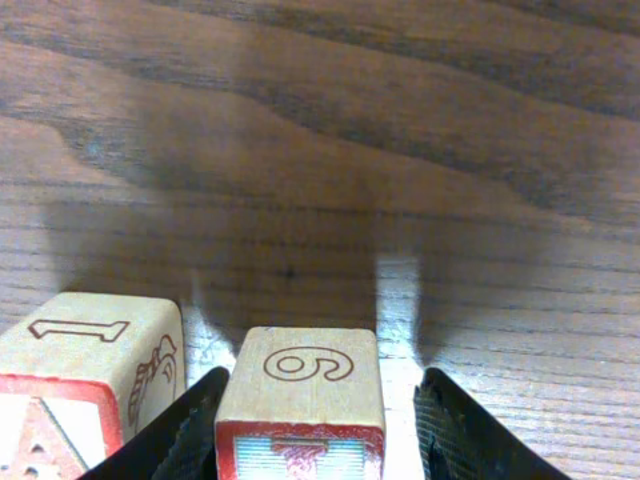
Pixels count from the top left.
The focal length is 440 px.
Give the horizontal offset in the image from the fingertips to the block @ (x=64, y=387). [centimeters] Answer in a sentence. The left-right offset of the block @ (x=64, y=387) with respect to the end effector is 4.3cm left.
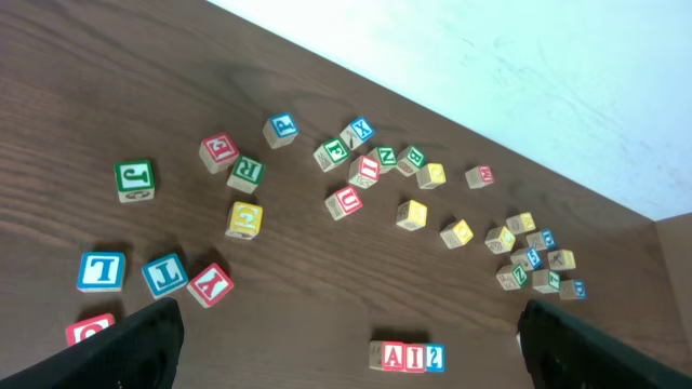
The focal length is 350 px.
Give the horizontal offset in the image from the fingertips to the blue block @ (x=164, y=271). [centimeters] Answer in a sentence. The left-right offset of the blue block @ (x=164, y=271) with respect to the end effector is 16.5cm left.
